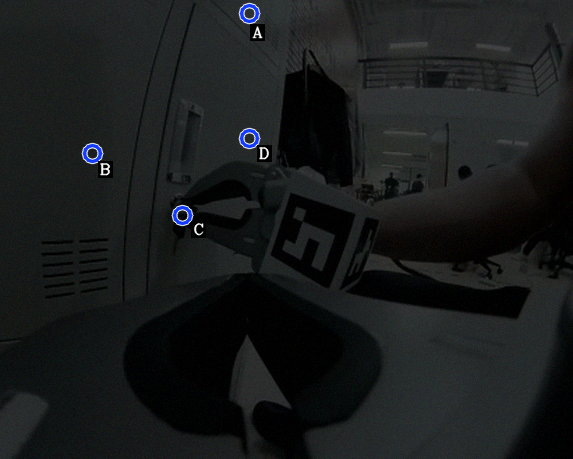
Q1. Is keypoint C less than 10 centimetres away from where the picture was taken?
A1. no

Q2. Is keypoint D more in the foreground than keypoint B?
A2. no

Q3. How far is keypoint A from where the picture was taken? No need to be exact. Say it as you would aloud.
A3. twenty-four centimetres

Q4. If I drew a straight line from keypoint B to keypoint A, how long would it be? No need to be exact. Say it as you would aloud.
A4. thirty-five centimetres

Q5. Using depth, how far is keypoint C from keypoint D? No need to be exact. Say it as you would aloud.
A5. nineteen centimetres

